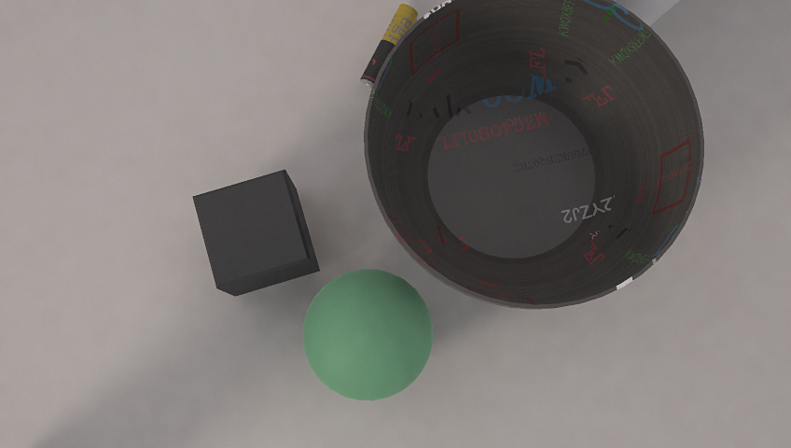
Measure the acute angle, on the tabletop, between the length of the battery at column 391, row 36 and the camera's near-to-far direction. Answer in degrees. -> 27
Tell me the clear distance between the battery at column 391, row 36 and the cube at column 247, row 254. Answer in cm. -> 6.1
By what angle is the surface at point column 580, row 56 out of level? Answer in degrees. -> 62
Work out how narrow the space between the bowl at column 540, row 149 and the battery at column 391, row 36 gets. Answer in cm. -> 2.9
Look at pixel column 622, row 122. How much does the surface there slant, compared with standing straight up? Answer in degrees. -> 34
